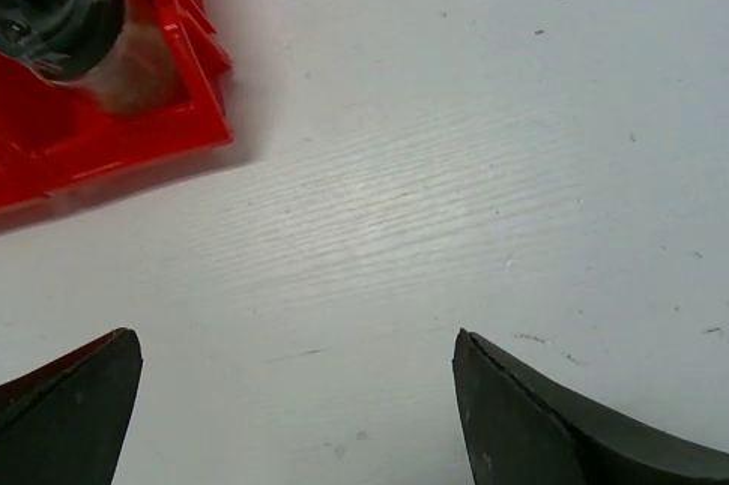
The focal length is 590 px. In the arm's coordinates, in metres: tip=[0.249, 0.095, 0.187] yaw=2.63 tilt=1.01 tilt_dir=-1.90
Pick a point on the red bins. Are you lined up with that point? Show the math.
Red bins: at (66, 159)
Where the gripper would land if lowered vertically: (396, 343)
Offset right in the picture: about -0.173 m
Offset up in the picture: about 0.098 m
Picture right, in the arm's axes = (cos(yaw), sin(yaw)) = (cos(2.63), sin(2.63)) = (-0.872, 0.490)
Picture up, in the arm's axes = (-sin(yaw), cos(yaw)) = (-0.490, -0.872)
Move = offset right * picture right + offset up * picture up = -0.173 * (-0.872, 0.490) + 0.098 * (-0.490, -0.872) = (0.103, -0.170) m
New position = tip + move = (0.249, 0.095) + (0.103, -0.170) = (0.352, -0.075) m
Distance to move = sqrt(0.103^2 + (-0.170)^2) = 0.199 m
Lined up (within 0.02 m)? 0.199 >= 0.02, so no
